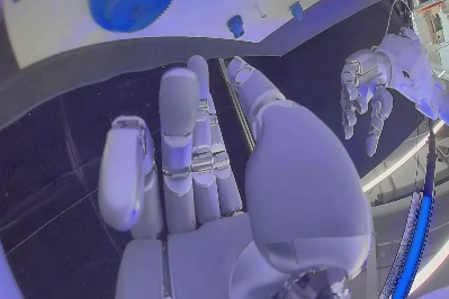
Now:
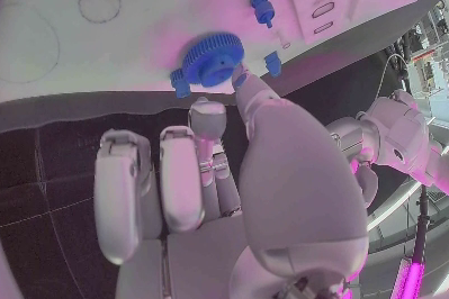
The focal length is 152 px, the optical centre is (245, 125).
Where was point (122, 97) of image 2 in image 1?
[186, 43]
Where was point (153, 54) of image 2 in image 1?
[225, 2]
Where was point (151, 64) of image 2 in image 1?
[220, 11]
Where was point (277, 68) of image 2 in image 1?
[300, 14]
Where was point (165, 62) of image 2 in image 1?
[231, 9]
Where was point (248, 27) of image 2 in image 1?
out of view
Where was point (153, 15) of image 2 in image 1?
out of view
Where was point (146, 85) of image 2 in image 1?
[208, 31]
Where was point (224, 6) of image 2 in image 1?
out of view
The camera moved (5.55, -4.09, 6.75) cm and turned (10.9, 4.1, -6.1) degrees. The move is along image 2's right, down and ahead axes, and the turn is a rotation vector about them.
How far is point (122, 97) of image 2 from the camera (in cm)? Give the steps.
Same point in image 1: (186, 43)
Lens distortion: too large to triangulate
Estimated depth ≈ 14.8 cm
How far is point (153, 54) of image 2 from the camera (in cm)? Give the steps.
Same point in image 1: (225, 2)
Lens distortion: too large to triangulate
Estimated depth ≈ 11.4 cm
